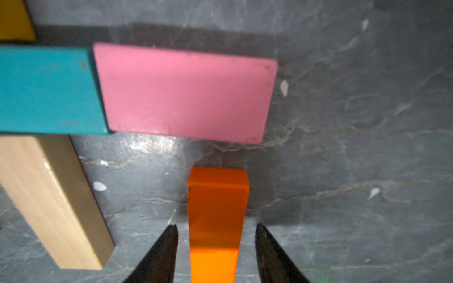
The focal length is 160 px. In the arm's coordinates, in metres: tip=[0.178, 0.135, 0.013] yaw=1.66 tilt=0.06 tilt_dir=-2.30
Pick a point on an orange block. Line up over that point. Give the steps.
Orange block: pixel (217, 201)
Spot straight below the gripper: (221, 232)
Offset right in the image ≈ -0.002 m
Offset up in the image ≈ 0.028 m
Image right, in the arm's axes = (cos(yaw), sin(yaw)) = (cos(1.66), sin(1.66)) = (-0.089, 0.996)
Image up, in the arm's axes = (-sin(yaw), cos(yaw)) = (-0.996, -0.089)
Move = offset right × image right + offset up × image up = -0.002 × (-0.089, 0.996) + 0.028 × (-0.996, -0.089) = (-0.028, -0.004) m
Goal = tip + move = (0.178, 0.135) + (-0.028, -0.004) = (0.150, 0.131) m
Distance to move = √((-0.028)² + (-0.004)²) = 0.028 m
Lined up to begin with (within 0.02 m)? 0.028 ≥ 0.02, so no
